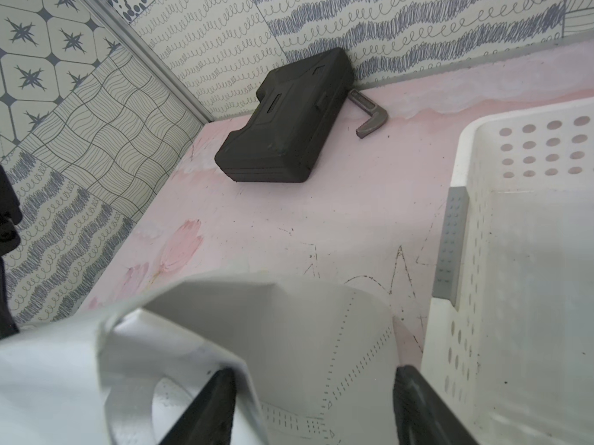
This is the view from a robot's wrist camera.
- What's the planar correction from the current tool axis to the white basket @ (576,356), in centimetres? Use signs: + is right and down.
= [17.6, 7.7]
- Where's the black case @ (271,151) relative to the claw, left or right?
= left
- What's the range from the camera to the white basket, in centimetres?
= 19.4
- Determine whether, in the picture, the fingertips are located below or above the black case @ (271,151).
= below
